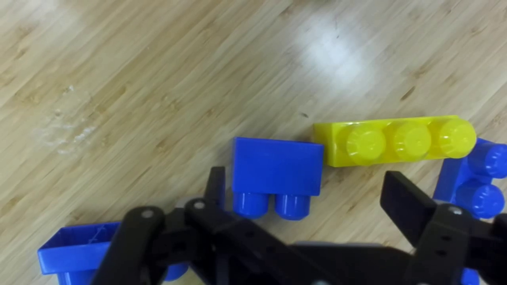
In image coordinates, is the squarish blue block at x=278, y=168 located right or left of the three-stud yellow brick at x=396, y=136?
a: left
b: right
a
Compared with 1.3 centimetres, is the three-stud yellow brick at x=396, y=136 wider?
a: No
b: Yes
b
With the gripper camera view in mind, would the squarish blue block at x=278, y=168 be wider than 2.6 centimetres?
a: Yes
b: No
a
